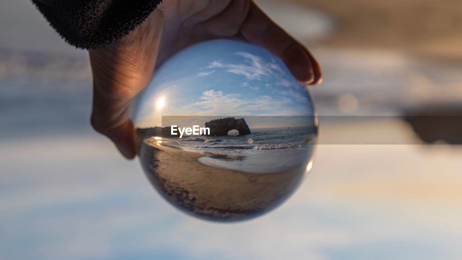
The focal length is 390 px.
Q: Do you know how wide the crystal ball near (225, 131) is?
[A] 39 mm
[B] 79 mm
[C] 55 mm
[D] 113 mm
A: [B]
Q: What is the depth value of the crystal ball near (225, 131)?
[A] 103 mm
[B] 162 mm
[C] 65 mm
[D] 257 mm
A: [B]
